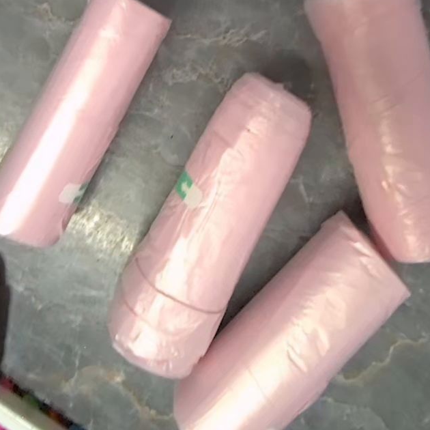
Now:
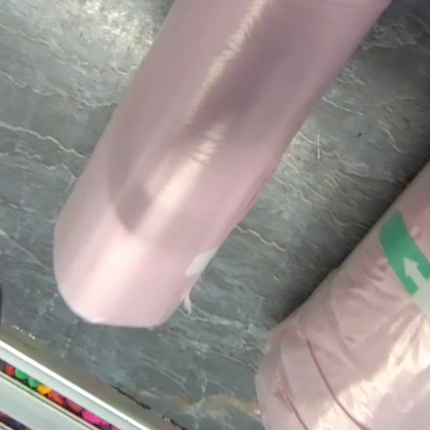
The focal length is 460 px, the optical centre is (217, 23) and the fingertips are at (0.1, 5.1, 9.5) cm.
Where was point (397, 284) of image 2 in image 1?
[177, 198]
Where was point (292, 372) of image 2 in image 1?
[126, 282]
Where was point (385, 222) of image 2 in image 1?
[180, 177]
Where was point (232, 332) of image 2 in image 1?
[98, 301]
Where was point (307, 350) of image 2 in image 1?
[135, 264]
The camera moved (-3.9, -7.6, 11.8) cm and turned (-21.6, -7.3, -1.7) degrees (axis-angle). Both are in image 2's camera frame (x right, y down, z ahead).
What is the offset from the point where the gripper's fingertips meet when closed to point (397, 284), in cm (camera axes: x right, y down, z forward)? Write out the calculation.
Match in image 1: (177, 198)
Lens distortion: small
With the camera's turn undone = (177, 198) rotated by (21.6, 7.3, 1.7) degrees = (235, 16)
Disparity in y = 16 − 284 = -268 px
Pixels from centre = 16 − 23 = -7 px
Depth = (focal length × move down − pixels from centre × move ahead) / disparity = (460 × (-7.6) − (-7) × 11.8) / (-268) = (-3496 − (-82.6)) / (-268) = -3413.4 / (-268) = 12.7 cm
Right of the camera ≈ 5.0 cm
Down from the camera ≈ 6.7 cm
Offset = (right, down, depth) − fingertips = (5.0, 6.7, 12.7) − (0.1, 5.1, 9.5) = (4.9, 1.6, 3.2) cm
Would the fingertips close on that exact spot? no
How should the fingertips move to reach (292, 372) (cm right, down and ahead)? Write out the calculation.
Match in image 1: (126, 282)
Lens distortion: small
With the camera's turn undone = (126, 282) rotated by (21.6, 7.3, 1.7) degrees = (189, 82)
Disparity in y = 82 − 372 = -290 px
Pixels from centre = 82 − 23 = 59 px
Depth = (focal length × move down − pixels from centre × move ahead) / disparity = (460 × (-7.6) − 59 × 11.8) / (-290) = (-3496 − 696.2) / (-290) = -4192.2 / (-290) = 14.5 cm
Right of the camera ≈ 2.4 cm
Down from the camera ≈ 10.3 cm
Offset = (right, down, depth) − fingertips = (2.4, 10.3, 14.5) − (0.1, 5.1, 9.5) = (2.3, 5.2, 5.0) cm
Would the fingertips close on that exact spot? no
